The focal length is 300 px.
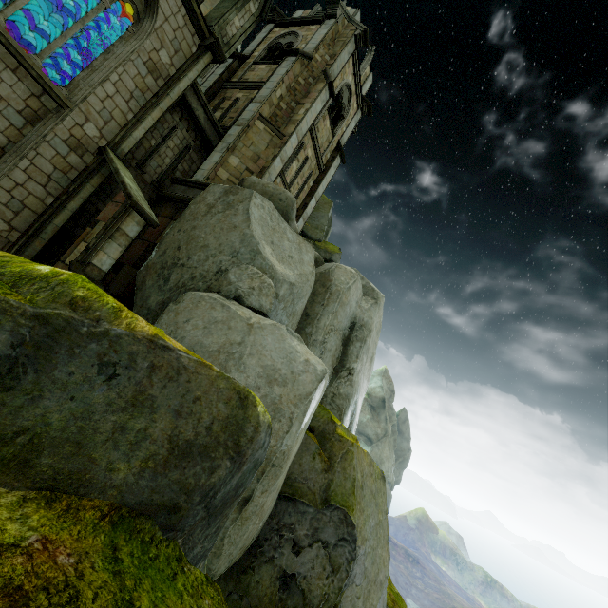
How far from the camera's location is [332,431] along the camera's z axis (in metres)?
10.6

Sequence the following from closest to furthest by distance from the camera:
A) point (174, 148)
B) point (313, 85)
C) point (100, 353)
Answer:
1. point (100, 353)
2. point (174, 148)
3. point (313, 85)

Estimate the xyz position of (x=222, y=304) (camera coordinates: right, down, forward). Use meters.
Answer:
(-2.01, 0.01, 7.52)

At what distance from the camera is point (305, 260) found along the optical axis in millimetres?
11727

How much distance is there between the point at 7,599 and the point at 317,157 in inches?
775

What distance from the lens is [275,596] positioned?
770 cm

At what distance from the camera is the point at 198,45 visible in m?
11.7

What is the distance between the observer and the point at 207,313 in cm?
730

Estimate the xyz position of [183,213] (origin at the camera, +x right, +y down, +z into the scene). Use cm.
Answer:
(-431, -325, 1091)

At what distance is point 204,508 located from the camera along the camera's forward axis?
7.31 ft

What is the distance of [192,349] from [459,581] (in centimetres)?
7957

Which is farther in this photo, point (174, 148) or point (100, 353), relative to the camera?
point (174, 148)

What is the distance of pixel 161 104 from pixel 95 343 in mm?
11840

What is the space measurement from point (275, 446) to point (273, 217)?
7.84 m

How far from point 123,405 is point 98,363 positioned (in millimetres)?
345

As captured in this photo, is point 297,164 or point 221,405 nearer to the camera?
point 221,405

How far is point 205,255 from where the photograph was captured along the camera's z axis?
30.4 feet

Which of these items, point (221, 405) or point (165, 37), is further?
point (165, 37)

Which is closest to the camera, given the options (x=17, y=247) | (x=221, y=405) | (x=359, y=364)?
(x=221, y=405)

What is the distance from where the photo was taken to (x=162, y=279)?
9.30m

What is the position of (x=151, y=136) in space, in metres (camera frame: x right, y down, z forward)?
(-5.83, -6.41, 11.62)

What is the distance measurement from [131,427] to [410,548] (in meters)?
76.7

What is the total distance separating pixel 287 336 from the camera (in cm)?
764
